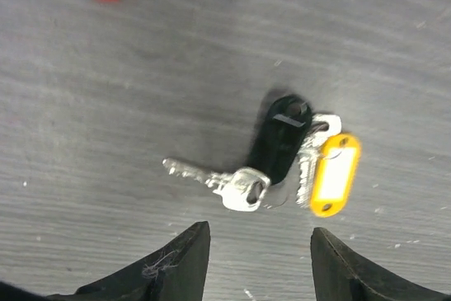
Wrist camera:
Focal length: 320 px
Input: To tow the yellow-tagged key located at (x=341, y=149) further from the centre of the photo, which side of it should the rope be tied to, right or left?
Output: Right
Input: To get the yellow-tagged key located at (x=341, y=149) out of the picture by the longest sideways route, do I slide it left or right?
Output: Left
